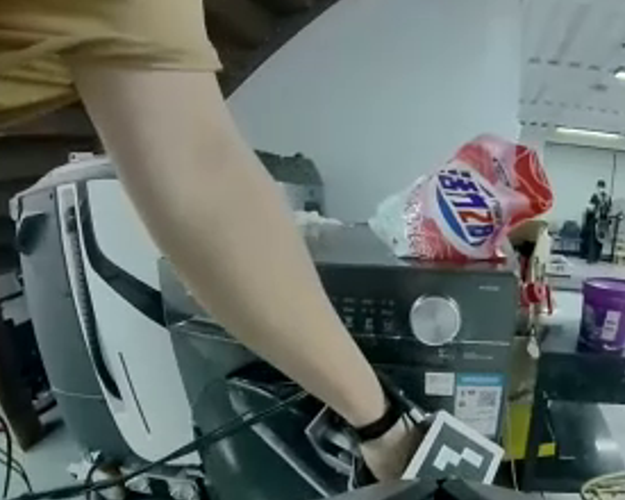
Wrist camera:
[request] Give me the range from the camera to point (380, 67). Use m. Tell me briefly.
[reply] It's 1.72 metres away.
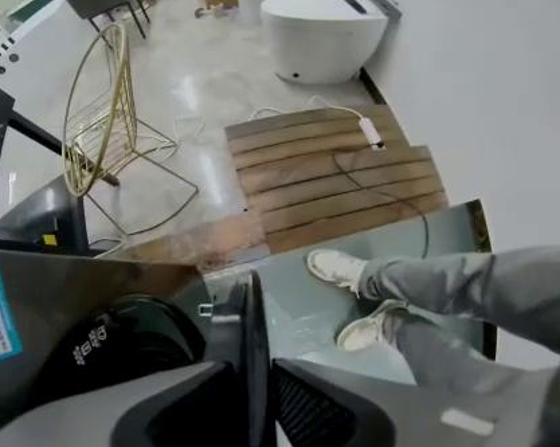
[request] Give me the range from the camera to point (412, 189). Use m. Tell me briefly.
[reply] It's 0.92 metres away.
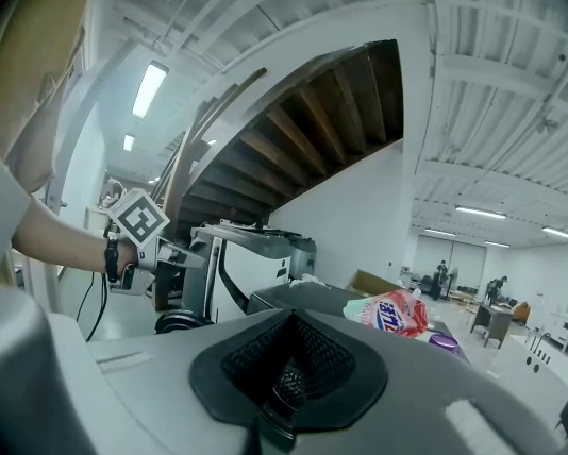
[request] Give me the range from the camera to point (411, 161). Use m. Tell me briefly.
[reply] It's 1.61 metres away.
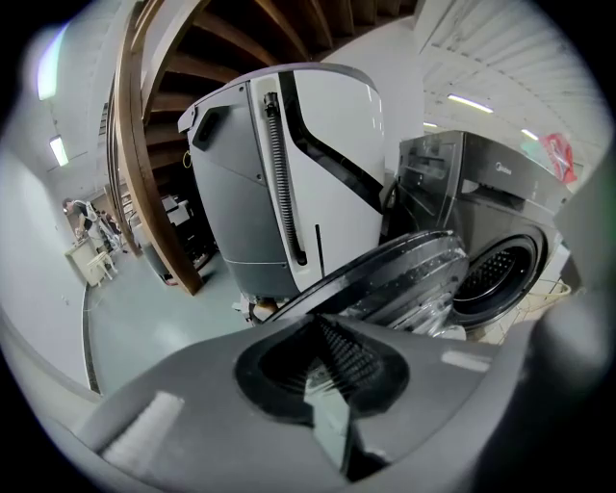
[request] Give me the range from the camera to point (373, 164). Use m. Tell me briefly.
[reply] It's 0.37 metres away.
